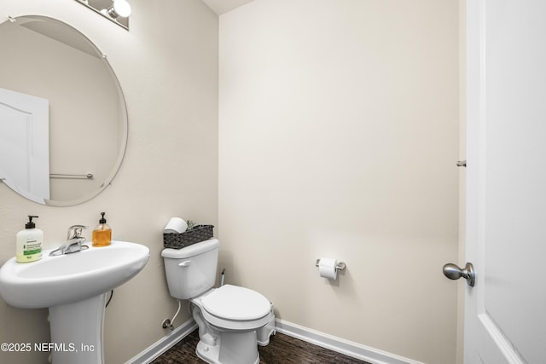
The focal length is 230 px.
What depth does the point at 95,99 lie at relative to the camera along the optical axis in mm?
1244

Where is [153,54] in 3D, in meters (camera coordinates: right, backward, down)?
(-0.78, -1.52, -0.83)

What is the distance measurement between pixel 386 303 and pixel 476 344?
35.5 inches

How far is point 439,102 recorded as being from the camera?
1.31 meters

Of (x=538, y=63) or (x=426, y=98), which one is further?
(x=426, y=98)

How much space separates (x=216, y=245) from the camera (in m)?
1.71

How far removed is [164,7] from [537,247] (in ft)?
6.99

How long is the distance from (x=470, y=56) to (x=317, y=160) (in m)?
1.04

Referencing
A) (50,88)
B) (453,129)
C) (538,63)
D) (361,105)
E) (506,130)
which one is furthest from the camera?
(361,105)

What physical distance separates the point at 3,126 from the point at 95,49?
572 mm

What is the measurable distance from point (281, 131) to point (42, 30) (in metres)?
1.37

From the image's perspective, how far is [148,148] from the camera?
4.88ft

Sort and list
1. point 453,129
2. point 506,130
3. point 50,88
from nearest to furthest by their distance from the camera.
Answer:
point 506,130, point 50,88, point 453,129

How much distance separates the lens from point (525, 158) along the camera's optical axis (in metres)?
0.43

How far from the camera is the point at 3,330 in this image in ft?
3.07

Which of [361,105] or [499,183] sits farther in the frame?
[361,105]

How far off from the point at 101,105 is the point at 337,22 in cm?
156

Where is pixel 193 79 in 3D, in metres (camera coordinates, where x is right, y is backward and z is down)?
(-0.62, -1.82, -0.80)

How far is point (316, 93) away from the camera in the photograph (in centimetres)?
166

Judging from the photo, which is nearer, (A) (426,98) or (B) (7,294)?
(B) (7,294)

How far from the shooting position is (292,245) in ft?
5.75

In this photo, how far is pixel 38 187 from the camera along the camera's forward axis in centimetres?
104

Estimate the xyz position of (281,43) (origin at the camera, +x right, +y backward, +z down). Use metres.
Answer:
(0.07, -1.79, -1.07)
